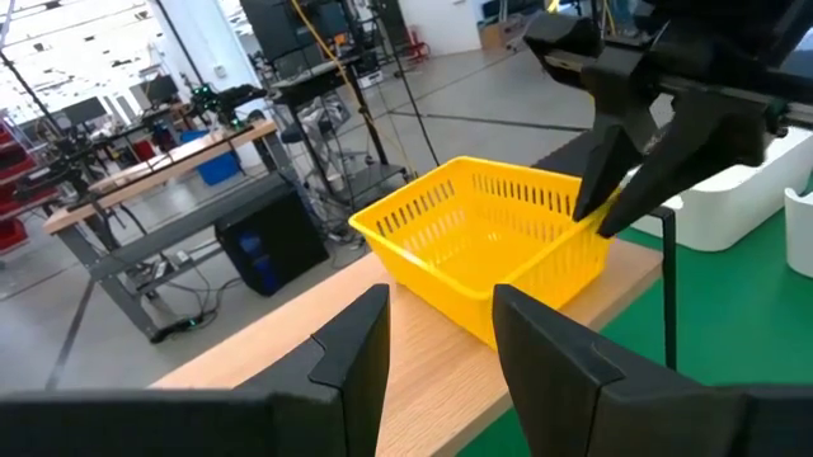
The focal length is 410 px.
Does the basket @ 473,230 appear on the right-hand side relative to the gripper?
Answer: Yes
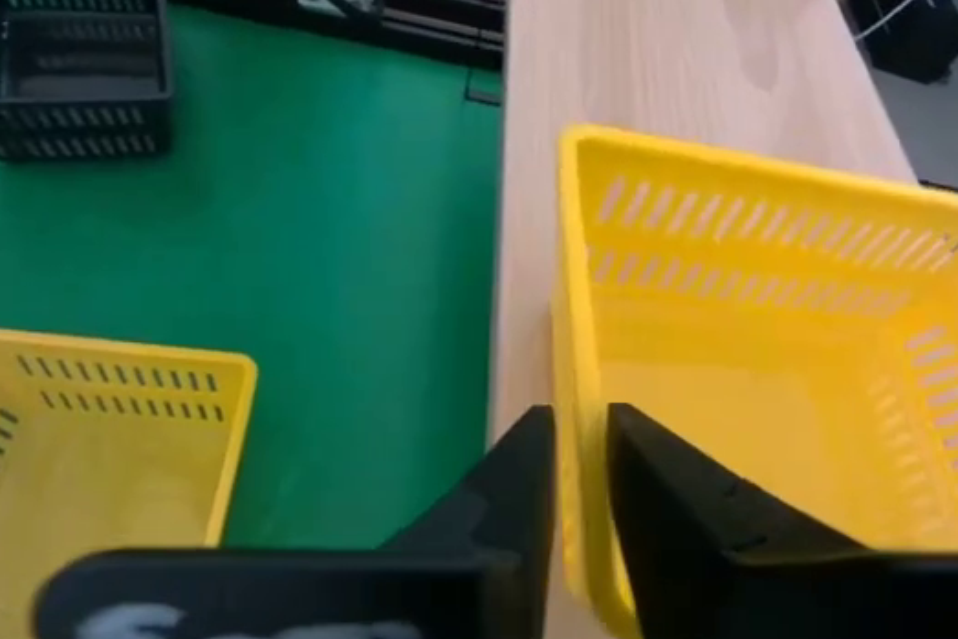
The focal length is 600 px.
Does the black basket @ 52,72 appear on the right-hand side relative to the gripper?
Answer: No
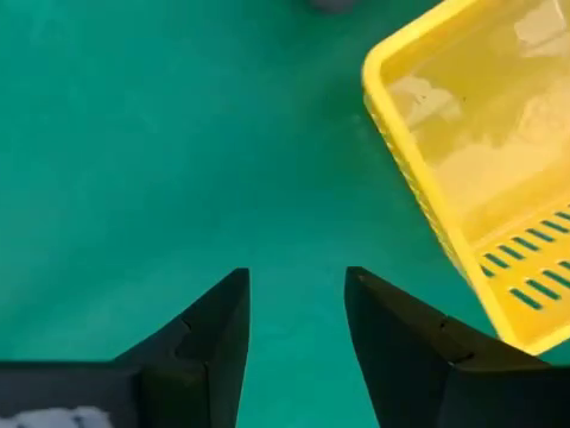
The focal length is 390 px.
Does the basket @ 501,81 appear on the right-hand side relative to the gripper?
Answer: Yes
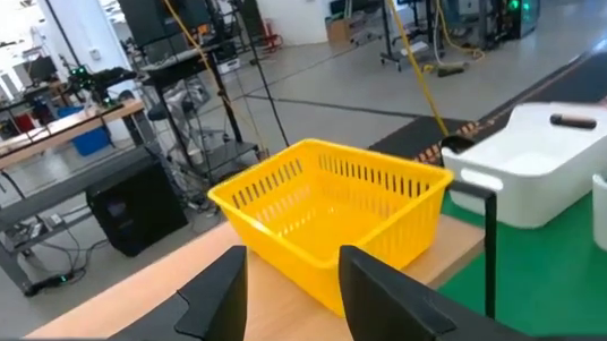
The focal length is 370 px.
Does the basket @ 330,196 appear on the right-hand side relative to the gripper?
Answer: Yes
